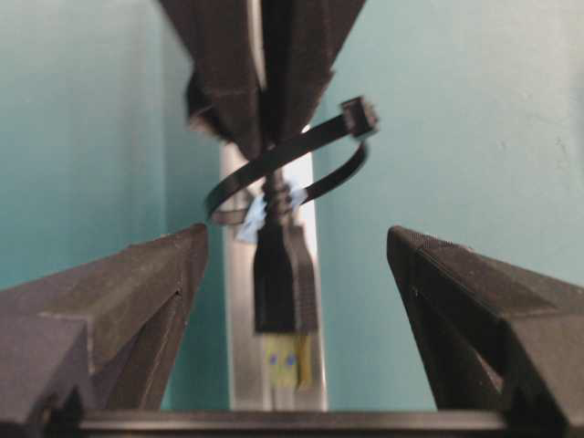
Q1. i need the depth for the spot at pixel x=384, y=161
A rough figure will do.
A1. That's 22 centimetres.

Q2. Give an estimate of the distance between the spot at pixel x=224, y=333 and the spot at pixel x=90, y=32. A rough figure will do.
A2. It's about 12 centimetres.

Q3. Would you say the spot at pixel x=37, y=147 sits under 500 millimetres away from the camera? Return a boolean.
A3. true

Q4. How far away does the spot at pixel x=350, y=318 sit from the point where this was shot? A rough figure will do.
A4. The depth is 21 centimetres.

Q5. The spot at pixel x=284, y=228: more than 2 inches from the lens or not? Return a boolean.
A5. true

